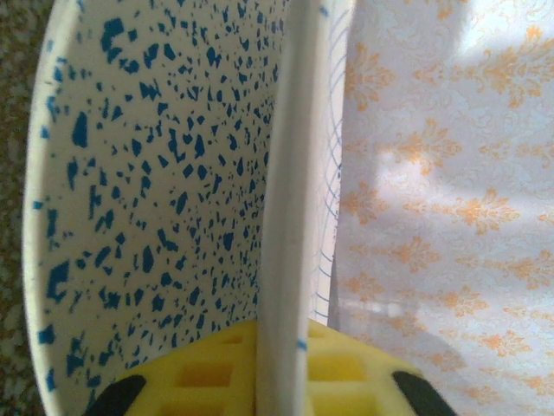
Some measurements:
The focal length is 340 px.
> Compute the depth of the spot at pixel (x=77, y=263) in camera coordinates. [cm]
6.7 cm.
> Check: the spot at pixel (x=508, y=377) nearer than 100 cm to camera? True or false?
True.
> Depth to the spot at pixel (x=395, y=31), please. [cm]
27.7 cm.
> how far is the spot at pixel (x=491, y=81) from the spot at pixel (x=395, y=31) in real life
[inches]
3.5 in.
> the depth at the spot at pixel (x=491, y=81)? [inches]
10.8 in.
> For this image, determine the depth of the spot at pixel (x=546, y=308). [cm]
39.0 cm.
